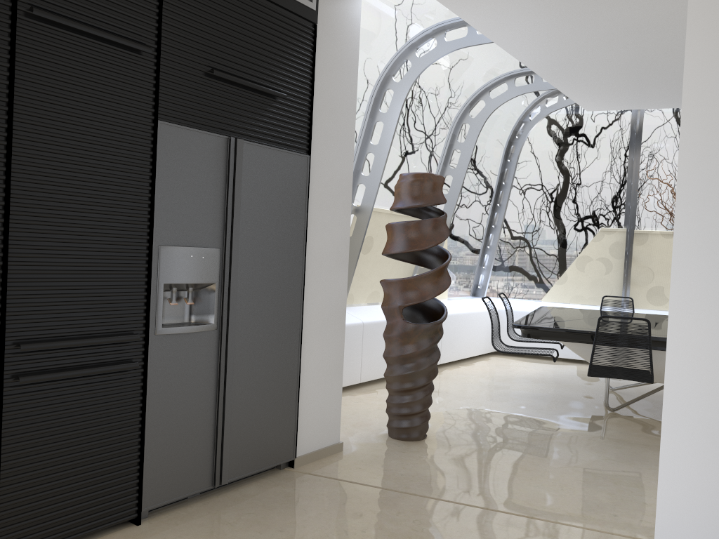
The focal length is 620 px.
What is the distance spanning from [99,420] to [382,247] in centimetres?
424

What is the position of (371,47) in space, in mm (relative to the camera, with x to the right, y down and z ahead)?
(104, -1881, 5271)

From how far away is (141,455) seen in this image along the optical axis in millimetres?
2762

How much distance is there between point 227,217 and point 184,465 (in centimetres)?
121

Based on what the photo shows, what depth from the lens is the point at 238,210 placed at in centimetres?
312

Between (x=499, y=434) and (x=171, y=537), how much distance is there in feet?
8.48

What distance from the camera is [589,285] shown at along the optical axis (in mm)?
8271

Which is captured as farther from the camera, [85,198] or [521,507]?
[521,507]

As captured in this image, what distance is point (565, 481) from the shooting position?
11.8 ft

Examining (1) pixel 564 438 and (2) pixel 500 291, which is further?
(2) pixel 500 291

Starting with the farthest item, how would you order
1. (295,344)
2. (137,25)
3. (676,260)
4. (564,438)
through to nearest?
1. (564,438)
2. (295,344)
3. (137,25)
4. (676,260)

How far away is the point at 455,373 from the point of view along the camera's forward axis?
6818 millimetres

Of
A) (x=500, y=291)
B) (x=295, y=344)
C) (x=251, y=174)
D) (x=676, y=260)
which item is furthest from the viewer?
(x=500, y=291)

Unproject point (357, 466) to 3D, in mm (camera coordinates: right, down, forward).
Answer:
(-15, 1166, 3687)

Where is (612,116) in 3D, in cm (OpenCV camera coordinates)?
(305, -184, 750)

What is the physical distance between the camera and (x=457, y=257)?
26.7 feet

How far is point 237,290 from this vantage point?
10.4 ft

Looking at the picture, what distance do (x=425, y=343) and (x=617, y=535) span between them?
165 centimetres

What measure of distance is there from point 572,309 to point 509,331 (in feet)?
2.77

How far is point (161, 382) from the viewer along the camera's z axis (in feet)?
9.28

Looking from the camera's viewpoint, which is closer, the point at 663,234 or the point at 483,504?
the point at 483,504

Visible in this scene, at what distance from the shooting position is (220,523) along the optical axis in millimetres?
2829

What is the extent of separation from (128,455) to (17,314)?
2.64 ft
